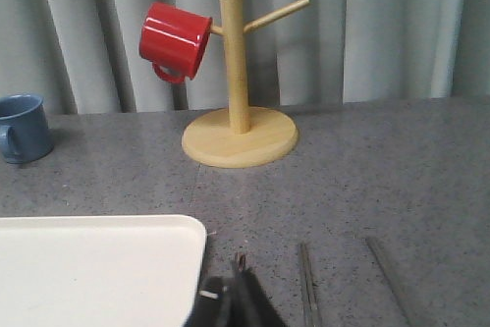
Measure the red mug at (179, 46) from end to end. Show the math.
Actual span ≈ 7.0 cm
Edge pixels: (142, 34), (203, 54)
Span in pixels = √((203 − 142)² + (54 − 34)²) = 64 px
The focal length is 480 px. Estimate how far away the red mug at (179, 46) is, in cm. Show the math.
Distance from the camera = focal length × actual span ÷ span in pixels = 480 × 7.0 ÷ 64 = 52.5 cm
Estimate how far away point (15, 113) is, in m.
0.634
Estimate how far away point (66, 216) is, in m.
0.483
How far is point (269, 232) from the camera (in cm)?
46.0
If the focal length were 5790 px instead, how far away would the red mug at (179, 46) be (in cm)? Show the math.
Distance from the camera = focal length × actual span ÷ span in pixels = 5790 × 7.0 ÷ 64 = 633.3 cm
